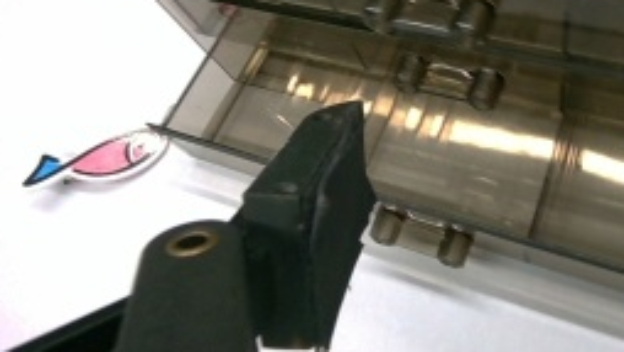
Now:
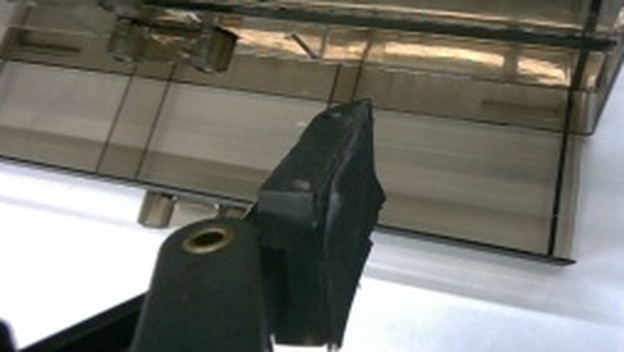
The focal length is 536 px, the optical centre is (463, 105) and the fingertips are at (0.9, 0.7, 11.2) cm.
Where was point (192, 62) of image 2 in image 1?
[466, 98]
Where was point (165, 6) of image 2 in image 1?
[491, 46]
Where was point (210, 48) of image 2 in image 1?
[488, 87]
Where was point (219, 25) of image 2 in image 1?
[503, 70]
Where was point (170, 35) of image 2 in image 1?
[444, 76]
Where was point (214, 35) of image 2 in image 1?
[493, 78]
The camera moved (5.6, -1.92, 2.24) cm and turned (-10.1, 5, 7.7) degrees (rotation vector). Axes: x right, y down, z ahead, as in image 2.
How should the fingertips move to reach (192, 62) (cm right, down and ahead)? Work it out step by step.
Match in image 1: (466, 98)
Lens distortion: small
Corrected for the turn = (466, 98) rotated by (10.1, -5, -7.7) degrees = (411, 5)
Shift in x = 411 − 192 = 219 px
Pixels from centre = 411 − 463 = -52 px
Depth = (focal length × move right − pixels from centre × move ahead) ÷ shift = (536 × 5.6 − (-52) × 2.24) ÷ 219 = (3001.6 − (-116.48)) ÷ 219 = 3118.08 ÷ 219 = 14.2 cm
Right of the camera = (x − centre x) × depth ÷ focal length = (192 − 463) × 14.2 ÷ 536 = -7.2 cm
Down from the camera = (y − centre y) × depth ÷ focal length = (62 − 105) × 14.2 ÷ 536 = -1.1 cm
From the fingertips = (right, down, depth) − fingertips = (-7.2, -1.1, 14.2) − (0.9, 0.7, 11.2) = (-8.1, -1.8, 3.0) cm
Between the fingers? no
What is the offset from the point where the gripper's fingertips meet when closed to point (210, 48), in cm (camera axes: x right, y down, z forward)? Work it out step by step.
Match in image 1: (488, 87)
Lens distortion: small
Corrected for the turn = (488, 87) rotated by (10.1, -5, -7.7) degrees = (432, -9)
Shift in x = 432 − 210 = 222 px
Pixels from centre = 432 − 463 = -31 px
Depth = (focal length × move right − pixels from centre × move ahead) ÷ shift = (536 × 5.6 − (-31) × 2.24) ÷ 222 = (3001.6 − (-69.44)) ÷ 222 = 3071.04 ÷ 222 = 13.8 cm
Right of the camera = (x − centre x) × depth ÷ focal length = (210 − 463) × 13.8 ÷ 536 = -6.5 cm
Down from the camera = (y − centre y) × depth ÷ focal length = (48 − 105) × 13.8 ÷ 536 = -1.5 cm
From the fingertips = (right, down, depth) − fingertips = (-6.5, -1.5, 13.8) − (0.9, 0.7, 11.2) = (-7.4, -2.2, 2.6) cm
Between the fingers? no
